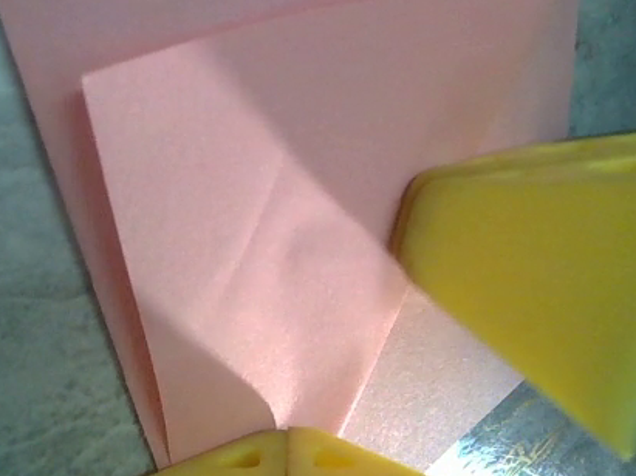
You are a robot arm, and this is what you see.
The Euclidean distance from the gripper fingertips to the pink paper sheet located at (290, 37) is 6.2 centimeters.
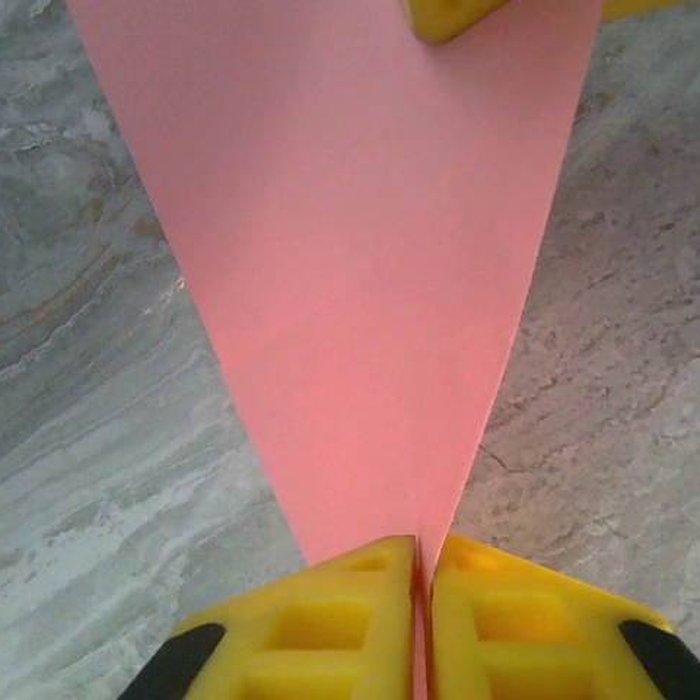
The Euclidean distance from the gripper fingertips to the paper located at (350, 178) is 7.9 centimeters.
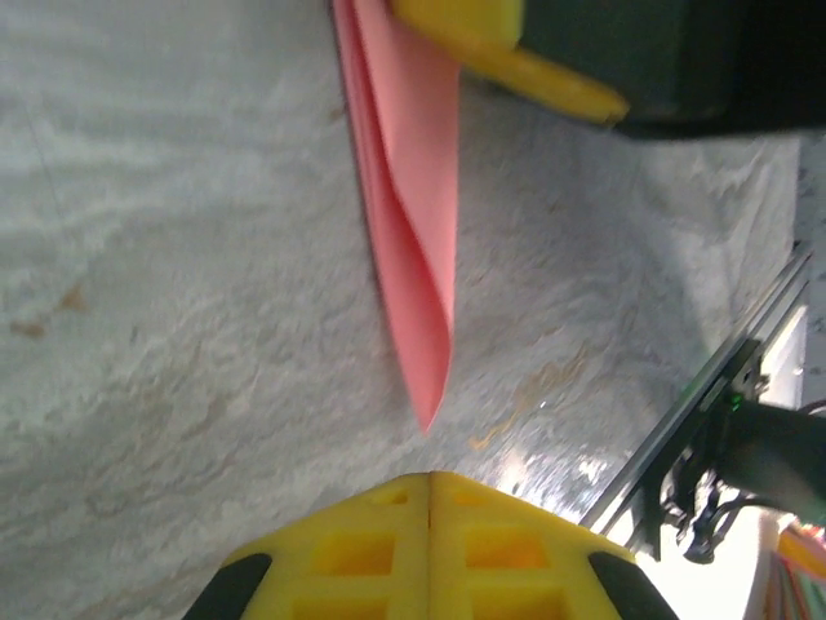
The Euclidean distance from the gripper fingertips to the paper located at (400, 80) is 9.9 centimeters.
